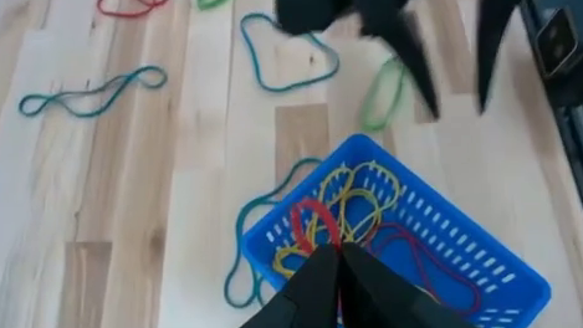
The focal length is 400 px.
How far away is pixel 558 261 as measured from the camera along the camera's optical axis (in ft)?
0.91

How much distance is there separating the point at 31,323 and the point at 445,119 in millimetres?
363

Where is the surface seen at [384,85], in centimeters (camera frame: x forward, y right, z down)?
(36.1, 8.3, -7.0)

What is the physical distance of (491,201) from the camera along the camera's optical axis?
0.993 feet

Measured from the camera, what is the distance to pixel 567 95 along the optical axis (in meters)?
0.32

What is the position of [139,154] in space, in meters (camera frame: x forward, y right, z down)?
(0.355, -0.131, -0.008)

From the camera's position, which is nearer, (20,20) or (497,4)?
(497,4)

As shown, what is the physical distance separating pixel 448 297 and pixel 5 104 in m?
0.43

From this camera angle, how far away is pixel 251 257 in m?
0.24

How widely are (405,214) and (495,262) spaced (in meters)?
0.07

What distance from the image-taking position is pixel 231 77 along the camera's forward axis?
0.38m

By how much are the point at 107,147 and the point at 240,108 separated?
122 mm

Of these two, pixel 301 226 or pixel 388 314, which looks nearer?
pixel 388 314

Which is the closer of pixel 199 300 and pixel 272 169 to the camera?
pixel 199 300

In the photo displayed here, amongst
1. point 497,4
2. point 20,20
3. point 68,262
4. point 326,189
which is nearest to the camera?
point 497,4

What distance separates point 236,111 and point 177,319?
0.18 meters

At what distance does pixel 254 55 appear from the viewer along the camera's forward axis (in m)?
0.39

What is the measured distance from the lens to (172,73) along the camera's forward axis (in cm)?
39.1

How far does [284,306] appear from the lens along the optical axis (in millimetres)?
68

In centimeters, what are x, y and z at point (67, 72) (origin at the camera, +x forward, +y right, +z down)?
(40.7, -21.9, -8.9)

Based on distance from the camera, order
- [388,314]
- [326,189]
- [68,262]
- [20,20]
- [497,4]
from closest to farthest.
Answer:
[388,314]
[497,4]
[326,189]
[68,262]
[20,20]

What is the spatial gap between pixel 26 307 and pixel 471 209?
348 millimetres

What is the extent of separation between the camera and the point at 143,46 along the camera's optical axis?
0.41m
